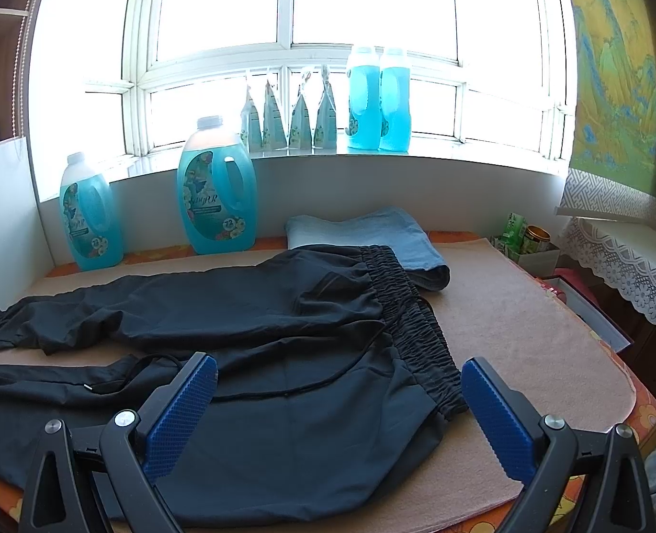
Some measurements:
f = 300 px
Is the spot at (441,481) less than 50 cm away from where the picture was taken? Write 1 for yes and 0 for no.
1
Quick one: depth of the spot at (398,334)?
33.7 cm
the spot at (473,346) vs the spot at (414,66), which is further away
the spot at (414,66)
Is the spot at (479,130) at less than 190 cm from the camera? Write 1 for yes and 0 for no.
1
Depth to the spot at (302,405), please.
27.1 cm
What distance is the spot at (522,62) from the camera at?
115.7 cm
